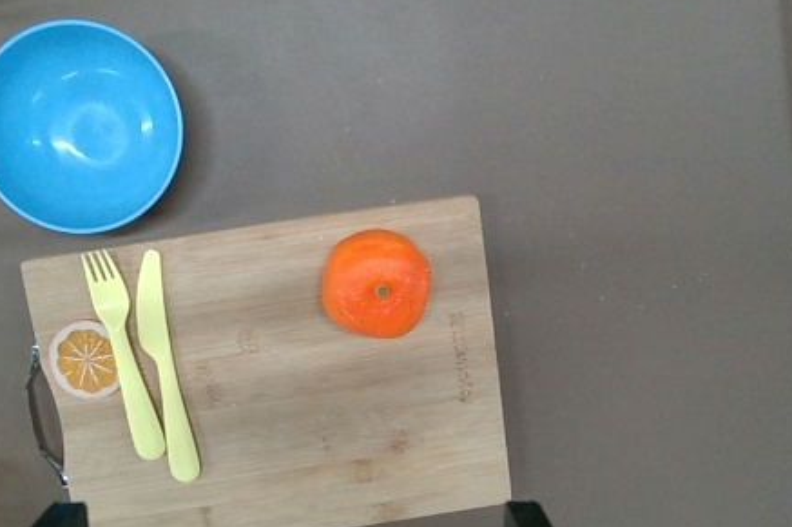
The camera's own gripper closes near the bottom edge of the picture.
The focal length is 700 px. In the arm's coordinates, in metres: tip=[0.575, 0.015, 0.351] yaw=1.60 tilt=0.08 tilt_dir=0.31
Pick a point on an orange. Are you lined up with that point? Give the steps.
Orange: pixel (376, 279)
Where the gripper would land: (317, 259)
Offset right in the image ≈ 0.038 m
Offset up in the image ≈ -0.004 m
Image right, in the arm's axes = (cos(yaw), sin(yaw)) = (cos(1.60), sin(1.60)) = (-0.029, 1.000)
Image up, in the arm's axes = (-sin(yaw), cos(yaw)) = (-1.000, -0.029)
Move = offset right · image right + offset up · image up = 0.038 · (-0.029, 1.000) + (-0.004) · (-1.000, -0.029) = (0.003, 0.038) m
New position = tip + move = (0.575, 0.015) + (0.003, 0.038) = (0.578, 0.053) m
Distance to move = √(0.003² + 0.038²) = 0.038 m
Lined up (within 0.02 m)? 0.038 ≥ 0.02, so no
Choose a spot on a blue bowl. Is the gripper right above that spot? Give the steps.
Blue bowl: pixel (77, 122)
Where the gripper would land: (317, 259)
Offset right in the image ≈ -0.163 m
Offset up in the image ≈ 0.101 m
Image right, in the arm's axes = (cos(yaw), sin(yaw)) = (cos(1.60), sin(1.60)) = (-0.029, 1.000)
Image up, in the arm's axes = (-sin(yaw), cos(yaw)) = (-1.000, -0.029)
Move = offset right · image right + offset up · image up = -0.163 · (-0.029, 1.000) + 0.101 · (-1.000, -0.029) = (-0.096, -0.166) m
New position = tip + move = (0.575, 0.015) + (-0.096, -0.166) = (0.479, -0.151) m
Distance to move = √((-0.096)² + (-0.166)²) = 0.192 m
Lined up (within 0.02 m)? 0.192 ≥ 0.02, so no
